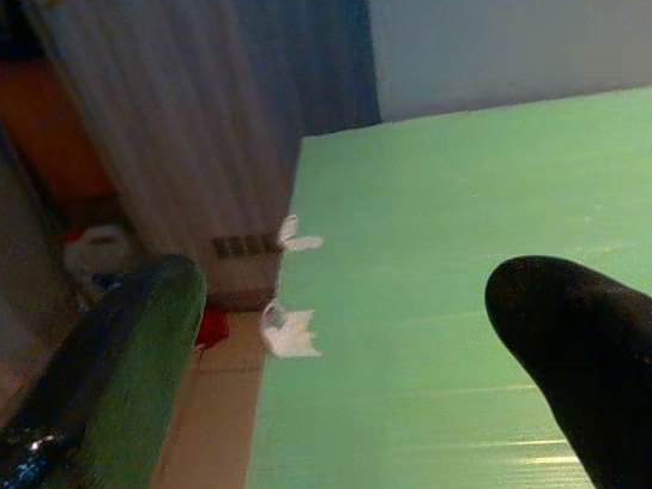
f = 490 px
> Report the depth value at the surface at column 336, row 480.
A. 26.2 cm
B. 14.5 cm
A
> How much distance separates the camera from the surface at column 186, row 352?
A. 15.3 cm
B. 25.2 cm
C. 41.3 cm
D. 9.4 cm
D
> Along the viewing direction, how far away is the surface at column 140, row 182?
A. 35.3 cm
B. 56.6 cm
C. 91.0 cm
C
